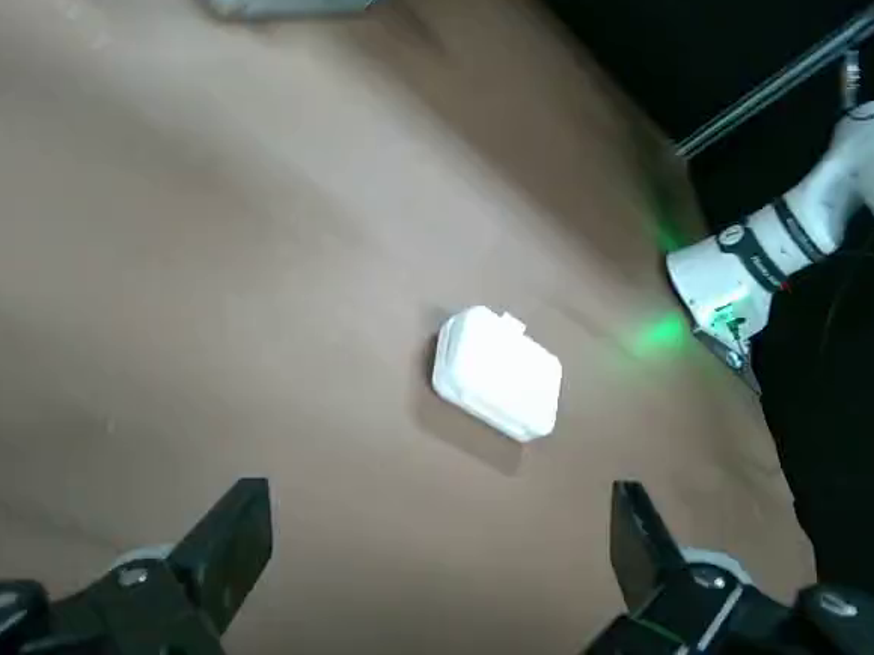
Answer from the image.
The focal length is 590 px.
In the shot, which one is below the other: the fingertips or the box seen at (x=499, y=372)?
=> In the shot, the fingertips are below the box seen at (x=499, y=372).
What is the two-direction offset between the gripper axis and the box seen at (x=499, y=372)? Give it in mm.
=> It's 22 mm right and 41 mm down in the gripper's frame.
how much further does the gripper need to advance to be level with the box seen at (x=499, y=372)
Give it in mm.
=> Roughly 294 mm ahead of the tips.
